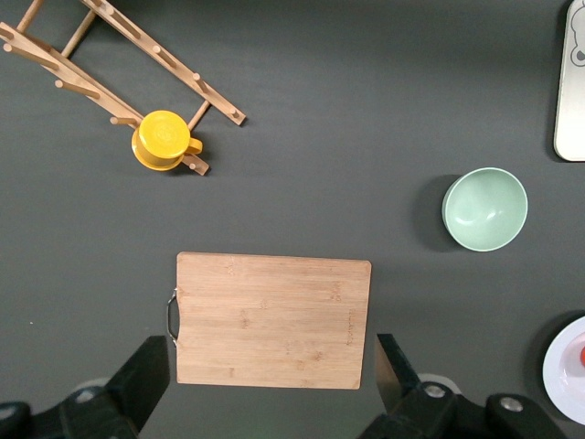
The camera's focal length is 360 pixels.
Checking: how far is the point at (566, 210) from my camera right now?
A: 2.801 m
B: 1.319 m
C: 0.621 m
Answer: C
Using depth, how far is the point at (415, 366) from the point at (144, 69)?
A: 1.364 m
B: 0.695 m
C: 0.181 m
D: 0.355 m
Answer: B
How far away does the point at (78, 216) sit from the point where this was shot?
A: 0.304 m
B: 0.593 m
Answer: B
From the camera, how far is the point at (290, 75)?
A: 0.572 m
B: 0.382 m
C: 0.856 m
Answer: A
